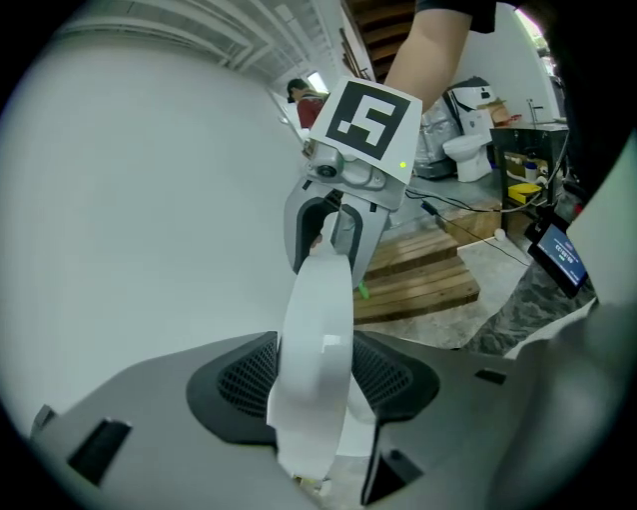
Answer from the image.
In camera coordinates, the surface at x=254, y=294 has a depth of 62.1cm.
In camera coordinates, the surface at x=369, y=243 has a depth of 13.9cm.
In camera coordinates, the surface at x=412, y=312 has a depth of 86.4cm.
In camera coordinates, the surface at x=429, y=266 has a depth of 99.5cm.
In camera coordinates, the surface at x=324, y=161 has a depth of 10.7cm.
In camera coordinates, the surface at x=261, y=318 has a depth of 61.1cm.
